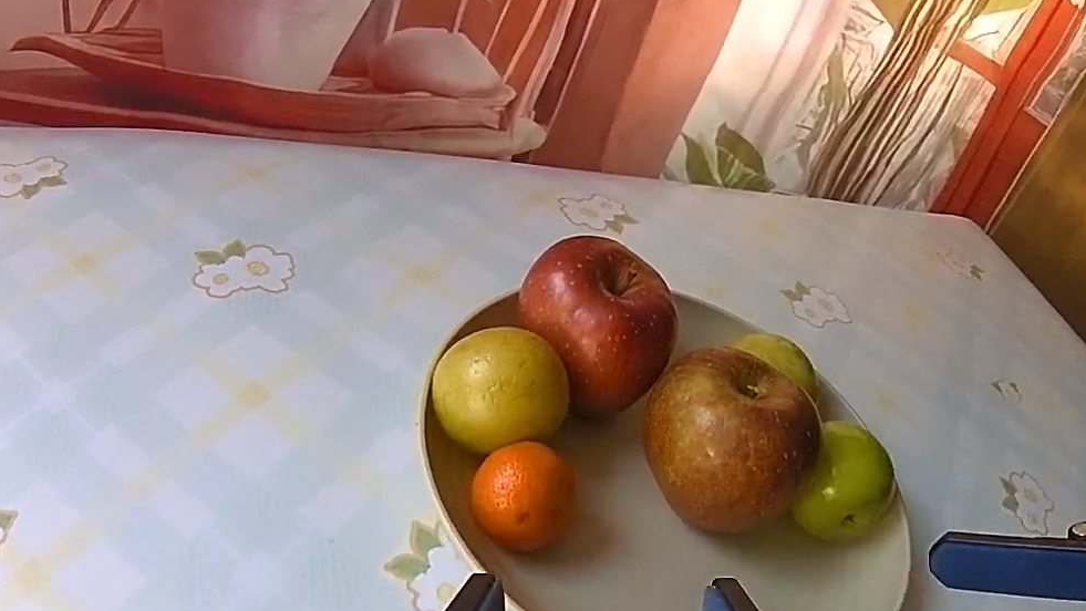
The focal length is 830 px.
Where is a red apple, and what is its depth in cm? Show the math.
Pixel: (602, 307)
Endpoints: (557, 243), (645, 390)
Span in pixels = √((645 - 557)² + (390 - 243)²) = 171 px
Physical span ≈ 6.4 cm
Depth = focal length × physical span / span in pixels = 830 × 6.4 / 171 = 31.1 cm
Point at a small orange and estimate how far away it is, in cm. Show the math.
Pixel: (521, 492)
Endpoints: (486, 457), (562, 533)
Span in pixels = √((562 - 486)² + (533 - 457)²) = 107 px
Physical span ≈ 3.4 cm
Depth = focal length × physical span / span in pixels = 830 × 3.4 / 107 = 26.4 cm
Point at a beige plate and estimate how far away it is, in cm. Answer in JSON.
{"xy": [614, 591], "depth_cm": 27.9}
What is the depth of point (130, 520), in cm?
23.4
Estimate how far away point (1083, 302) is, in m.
0.804
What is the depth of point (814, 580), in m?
0.311
